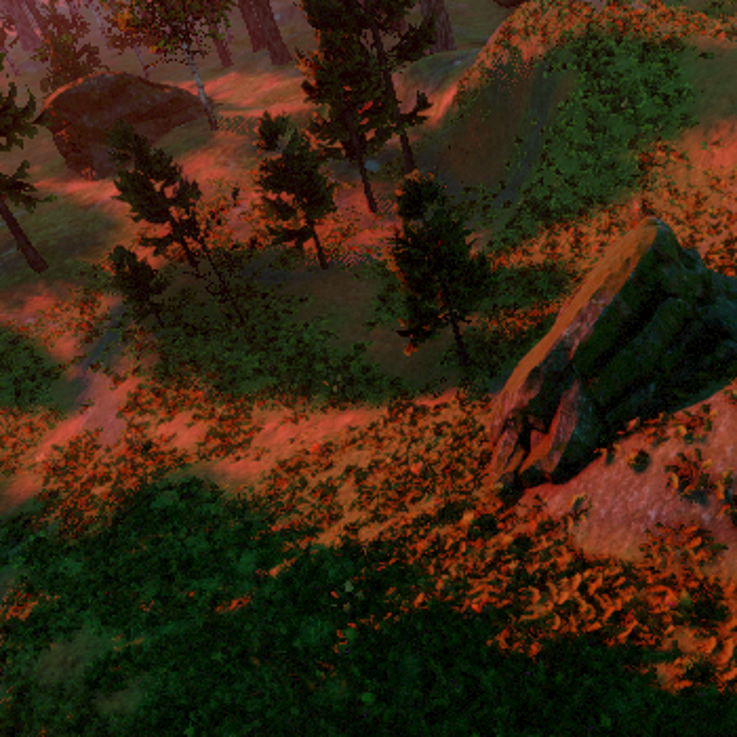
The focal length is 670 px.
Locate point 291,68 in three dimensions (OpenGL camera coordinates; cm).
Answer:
(-486, 2077, -5212)

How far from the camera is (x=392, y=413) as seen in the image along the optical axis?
20.2 meters

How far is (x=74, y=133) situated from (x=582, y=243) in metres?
33.5

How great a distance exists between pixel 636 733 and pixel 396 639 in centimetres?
446

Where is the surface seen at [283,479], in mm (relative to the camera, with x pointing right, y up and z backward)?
(-2245, -3147, -19017)

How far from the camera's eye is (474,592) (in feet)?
37.7

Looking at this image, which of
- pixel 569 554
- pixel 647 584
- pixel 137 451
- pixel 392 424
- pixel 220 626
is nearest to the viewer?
pixel 647 584

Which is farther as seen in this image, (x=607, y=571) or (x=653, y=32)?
(x=653, y=32)

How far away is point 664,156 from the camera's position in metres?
23.3

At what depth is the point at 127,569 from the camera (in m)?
17.2

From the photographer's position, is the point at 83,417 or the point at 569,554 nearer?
the point at 569,554

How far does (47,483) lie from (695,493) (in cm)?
2154

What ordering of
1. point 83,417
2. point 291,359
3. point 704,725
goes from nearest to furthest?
point 704,725, point 291,359, point 83,417

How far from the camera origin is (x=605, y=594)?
10129 millimetres

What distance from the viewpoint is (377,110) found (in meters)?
30.5

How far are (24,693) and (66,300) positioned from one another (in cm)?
2370

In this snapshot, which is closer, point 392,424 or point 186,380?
point 392,424

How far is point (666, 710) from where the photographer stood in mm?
8032

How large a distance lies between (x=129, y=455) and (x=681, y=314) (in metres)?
18.0

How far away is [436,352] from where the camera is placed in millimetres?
22705

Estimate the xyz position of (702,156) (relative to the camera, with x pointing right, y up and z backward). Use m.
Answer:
(11.36, 7.12, -22.28)

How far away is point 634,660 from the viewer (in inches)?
351

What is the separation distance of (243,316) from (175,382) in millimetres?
3698
